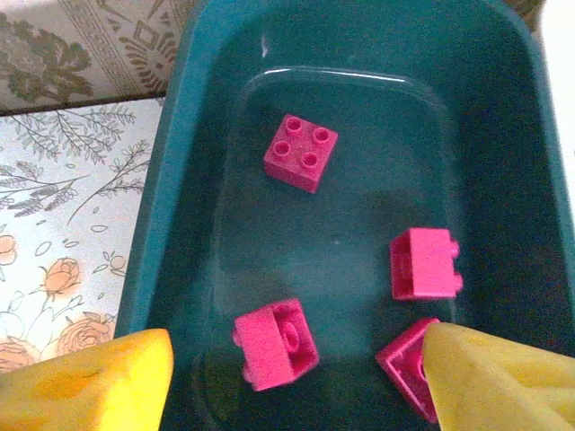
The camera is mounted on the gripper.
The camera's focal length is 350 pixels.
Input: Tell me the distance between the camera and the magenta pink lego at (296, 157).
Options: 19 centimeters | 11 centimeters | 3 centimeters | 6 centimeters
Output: 19 centimeters
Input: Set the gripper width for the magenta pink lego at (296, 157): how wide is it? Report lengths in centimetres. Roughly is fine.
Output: 3 centimeters
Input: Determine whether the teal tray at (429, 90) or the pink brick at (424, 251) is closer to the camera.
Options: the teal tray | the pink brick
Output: the pink brick
